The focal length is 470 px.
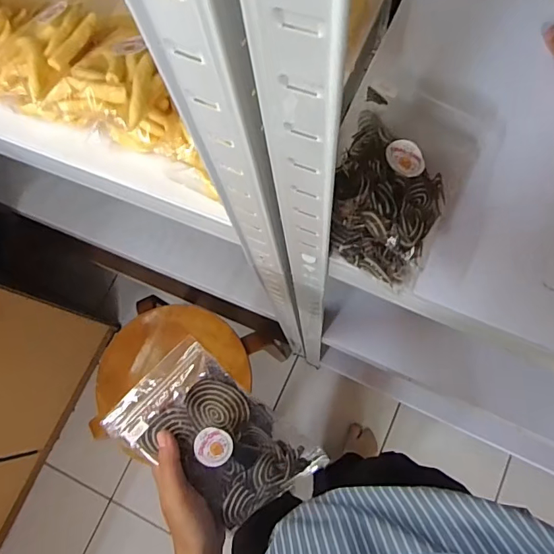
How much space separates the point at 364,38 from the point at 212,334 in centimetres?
61.6

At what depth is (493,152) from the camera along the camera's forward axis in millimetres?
368

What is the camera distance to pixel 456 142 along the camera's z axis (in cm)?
36.1

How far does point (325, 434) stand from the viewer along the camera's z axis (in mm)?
1271

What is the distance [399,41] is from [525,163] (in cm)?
14.7

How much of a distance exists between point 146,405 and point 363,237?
0.212 metres

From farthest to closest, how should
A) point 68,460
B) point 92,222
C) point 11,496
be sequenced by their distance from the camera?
point 68,460 → point 11,496 → point 92,222

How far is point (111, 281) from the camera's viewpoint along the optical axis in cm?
145.9

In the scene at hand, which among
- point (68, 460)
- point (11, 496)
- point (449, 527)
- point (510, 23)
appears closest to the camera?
point (449, 527)

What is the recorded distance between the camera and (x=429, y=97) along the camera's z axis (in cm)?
37.9

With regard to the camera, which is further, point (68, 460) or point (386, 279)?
point (68, 460)

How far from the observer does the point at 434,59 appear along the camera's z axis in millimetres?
396

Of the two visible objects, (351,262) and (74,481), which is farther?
(74,481)

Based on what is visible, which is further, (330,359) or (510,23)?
(330,359)

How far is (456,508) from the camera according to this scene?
12.08 inches

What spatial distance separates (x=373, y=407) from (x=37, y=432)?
891mm

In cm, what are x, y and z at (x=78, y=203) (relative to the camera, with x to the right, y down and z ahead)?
(-36.0, -13.4, 84.8)

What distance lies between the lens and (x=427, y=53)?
1.305ft

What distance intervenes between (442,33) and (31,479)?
1394 millimetres

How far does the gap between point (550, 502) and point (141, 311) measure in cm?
106.8

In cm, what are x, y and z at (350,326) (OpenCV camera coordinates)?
(12.1, 8.1, 76.5)

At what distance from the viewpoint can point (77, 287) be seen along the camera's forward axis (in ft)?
4.639

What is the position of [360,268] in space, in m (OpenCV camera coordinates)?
(0.061, -0.007, 0.341)
